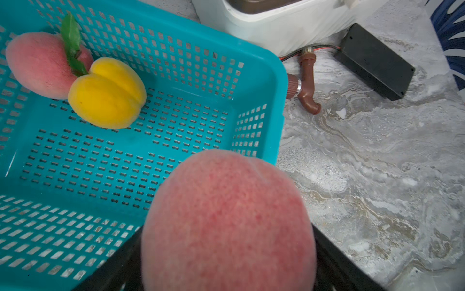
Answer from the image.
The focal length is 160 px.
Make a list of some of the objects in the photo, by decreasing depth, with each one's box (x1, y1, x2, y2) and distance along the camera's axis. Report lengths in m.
black plastic box: [334, 23, 415, 101]; 0.293 m
brown plastic faucet: [286, 47, 321, 115]; 0.270 m
teal plastic basket: [0, 0, 287, 290]; 0.225 m
white plastic container: [192, 0, 387, 56]; 0.191 m
yellow peach: [68, 57, 147, 129]; 0.182 m

